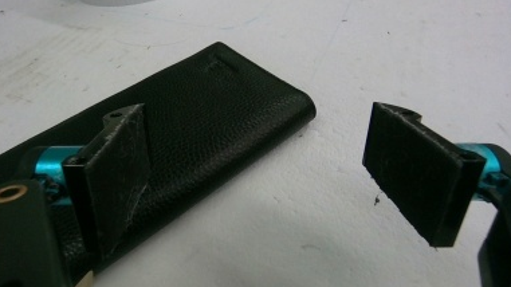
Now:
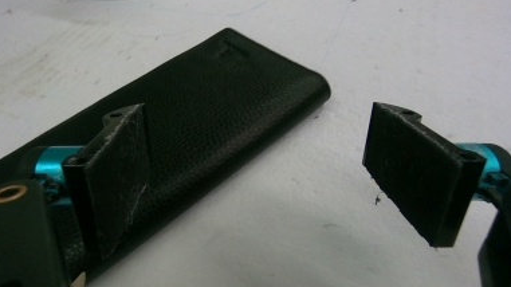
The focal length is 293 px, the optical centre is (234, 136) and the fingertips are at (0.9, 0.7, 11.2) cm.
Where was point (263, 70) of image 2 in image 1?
[250, 87]
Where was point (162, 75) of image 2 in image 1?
[152, 86]
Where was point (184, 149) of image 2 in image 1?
[167, 164]
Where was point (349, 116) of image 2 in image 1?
[333, 135]
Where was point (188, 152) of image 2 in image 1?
[171, 167]
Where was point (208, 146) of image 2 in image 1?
[191, 162]
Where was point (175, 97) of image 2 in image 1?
[161, 109]
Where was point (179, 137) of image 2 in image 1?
[162, 151]
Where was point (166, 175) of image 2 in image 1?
[156, 183]
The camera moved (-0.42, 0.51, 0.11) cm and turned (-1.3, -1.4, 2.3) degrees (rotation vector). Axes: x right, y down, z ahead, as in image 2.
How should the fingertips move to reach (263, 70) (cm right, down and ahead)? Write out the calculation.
In image 1: (250, 87)
Lens distortion: small
Corrected for the turn = (250, 87) rotated by (1.3, 1.4, -2.3) degrees = (255, 79)
Shift in y = 79 − 70 = 9 px, too small to triangulate
Depth by eye ≈ 16.9 cm
Right of the camera = (x − centre x) × depth ÷ focal length = (263 − 234) × 16.9 ÷ 293 = 1.7 cm
Down from the camera = (y − centre y) × depth ÷ focal length = (70 − 136) × 16.9 ÷ 293 = -3.8 cm
From the fingertips = (right, down, depth) − fingertips = (1.7, -3.8, 16.9) − (0.9, 0.7, 11.2) = (0.8, -4.5, 5.7) cm
Between the fingers? no
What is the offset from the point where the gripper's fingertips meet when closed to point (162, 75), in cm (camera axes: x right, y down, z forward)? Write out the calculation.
In image 1: (152, 86)
Lens distortion: small
Corrected for the turn = (152, 86) rotated by (1.3, 1.4, -2.3) degrees = (157, 83)
Shift in y = 83 − 75 = 8 px, too small to triangulate
Depth by eye ≈ 18.2 cm
Right of the camera = (x − centre x) × depth ÷ focal length = (162 − 234) × 18.2 ÷ 293 = -4.5 cm
Down from the camera = (y − centre y) × depth ÷ focal length = (75 − 136) × 18.2 ÷ 293 = -3.8 cm
From the fingertips = (right, down, depth) − fingertips = (-4.5, -3.8, 18.2) − (0.9, 0.7, 11.2) = (-5.4, -4.5, 7.0) cm
Between the fingers? no
